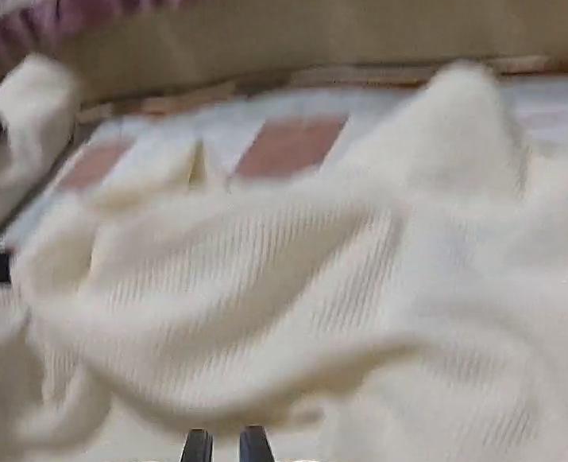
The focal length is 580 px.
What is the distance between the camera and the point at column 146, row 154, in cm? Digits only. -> 48.0
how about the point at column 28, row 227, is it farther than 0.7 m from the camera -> Nope.
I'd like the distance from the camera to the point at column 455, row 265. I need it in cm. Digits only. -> 22.8
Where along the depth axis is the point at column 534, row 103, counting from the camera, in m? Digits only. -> 0.329
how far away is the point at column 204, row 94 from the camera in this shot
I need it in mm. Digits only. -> 517
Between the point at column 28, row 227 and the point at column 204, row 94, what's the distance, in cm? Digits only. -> 19.3
